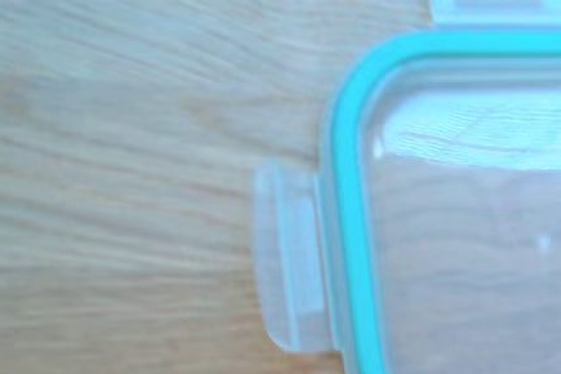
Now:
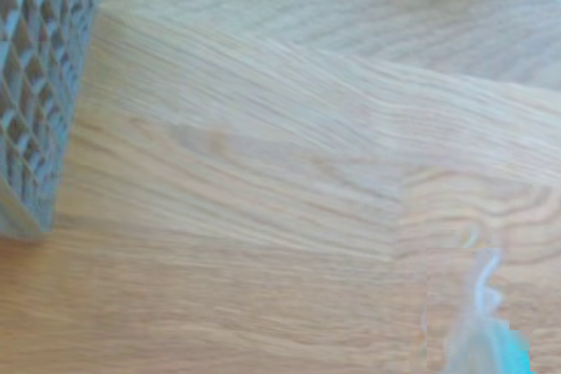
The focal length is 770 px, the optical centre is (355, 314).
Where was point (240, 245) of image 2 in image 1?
[91, 280]
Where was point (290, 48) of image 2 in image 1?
out of view
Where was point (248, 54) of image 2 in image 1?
out of view
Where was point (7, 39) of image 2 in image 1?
out of view
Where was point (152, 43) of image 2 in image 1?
out of view
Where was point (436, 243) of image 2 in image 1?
[412, 230]
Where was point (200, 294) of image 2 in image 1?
out of view
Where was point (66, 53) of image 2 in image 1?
out of view
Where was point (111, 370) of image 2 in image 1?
out of view
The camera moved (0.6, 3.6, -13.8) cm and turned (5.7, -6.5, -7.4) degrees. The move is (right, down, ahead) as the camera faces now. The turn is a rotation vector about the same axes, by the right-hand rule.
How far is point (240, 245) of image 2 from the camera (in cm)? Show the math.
Same point in image 1: (91, 280)
Lens distortion: small
Corrected for the turn = (91, 280) rotated by (-5.7, 6.5, 7.4) degrees = (187, 329)
Disparity in y = 329 − 245 = 84 px
Pixels from centre = 329 − 314 = 15 px
Depth = (focal length × move down − pixels from centre × move ahead) / disparity = (770 × 3.6 − 15 × (-13.8)) / 84 = (2772 − (-207)) / 84 = 2979 / 84 = 35.5 cm
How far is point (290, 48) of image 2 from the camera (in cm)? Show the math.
Same point in image 1: out of view, so can't triangulate
Depth by eye ≈ 37.5 cm
